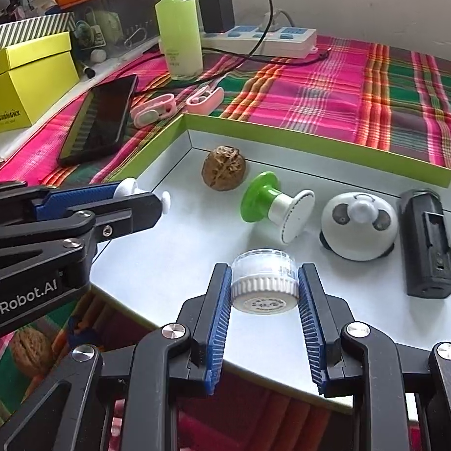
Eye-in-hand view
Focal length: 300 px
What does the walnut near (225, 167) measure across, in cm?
3.0 centimetres
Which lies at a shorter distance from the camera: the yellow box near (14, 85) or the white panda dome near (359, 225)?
The white panda dome
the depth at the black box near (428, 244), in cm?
14.1 centimetres
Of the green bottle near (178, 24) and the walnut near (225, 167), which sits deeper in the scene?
The green bottle
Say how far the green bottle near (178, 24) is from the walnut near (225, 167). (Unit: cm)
22.9 centimetres
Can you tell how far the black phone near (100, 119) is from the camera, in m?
0.287 metres
